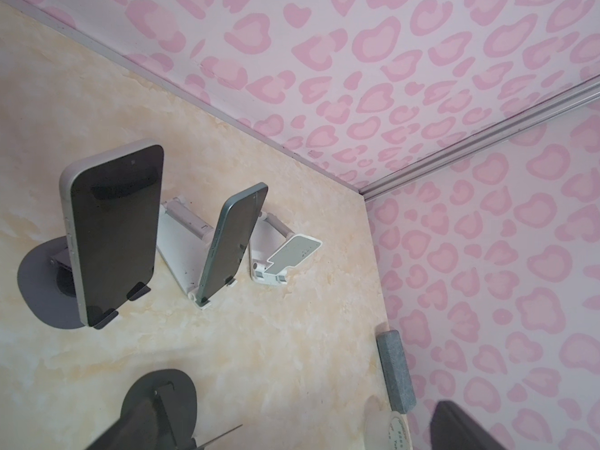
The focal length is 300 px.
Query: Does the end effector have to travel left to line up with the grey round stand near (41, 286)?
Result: yes
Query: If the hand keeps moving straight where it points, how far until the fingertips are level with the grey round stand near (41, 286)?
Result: ~6.5 in
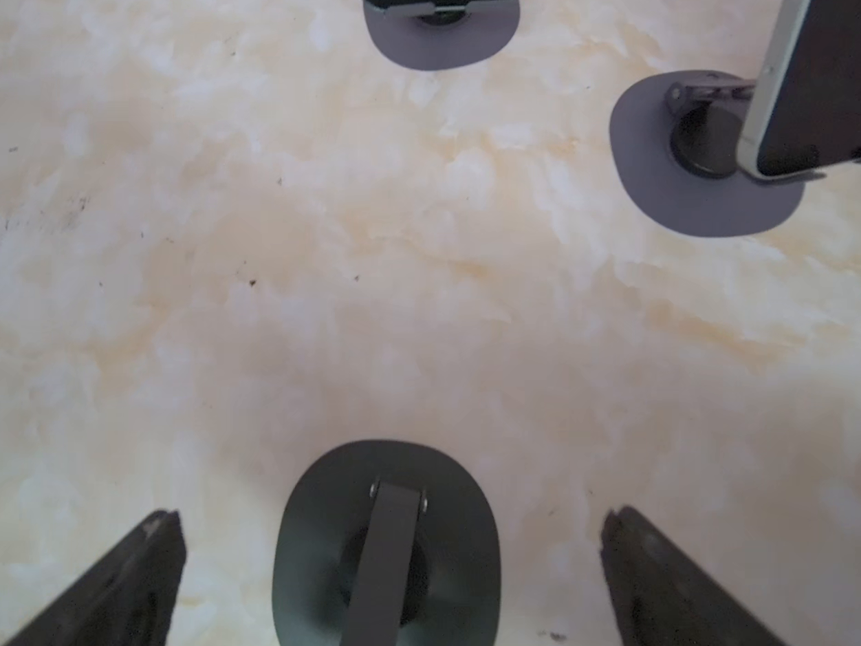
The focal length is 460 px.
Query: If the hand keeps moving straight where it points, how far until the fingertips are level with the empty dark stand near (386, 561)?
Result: ~1.2 in
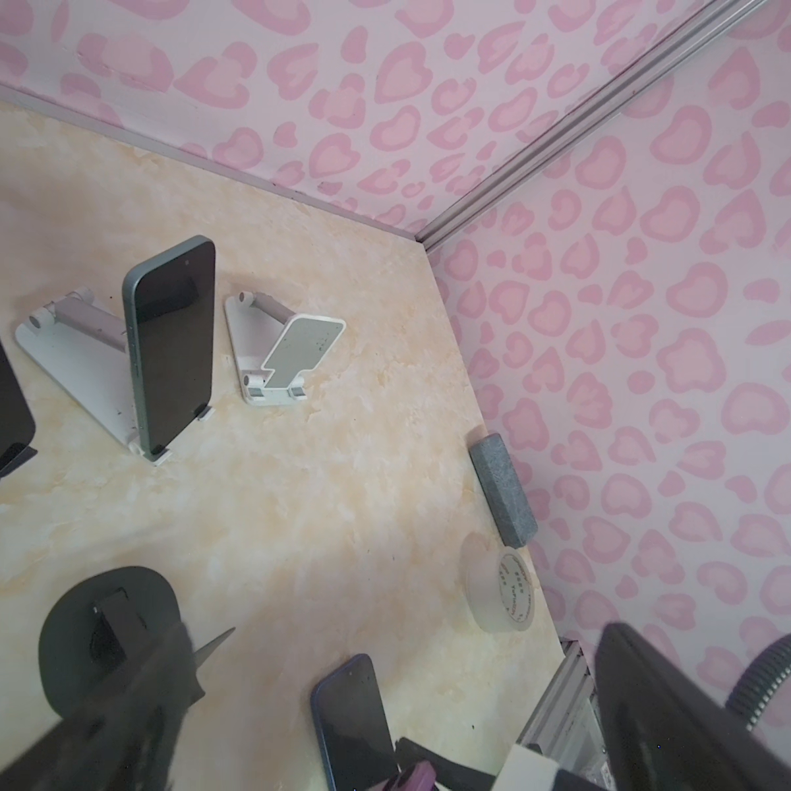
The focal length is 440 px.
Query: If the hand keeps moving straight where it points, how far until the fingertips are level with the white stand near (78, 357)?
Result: ~9.5 in
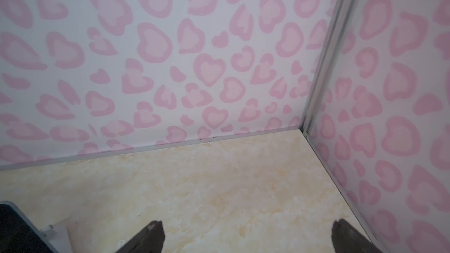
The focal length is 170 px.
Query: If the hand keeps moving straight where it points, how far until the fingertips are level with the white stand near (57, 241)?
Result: ~5.0 in
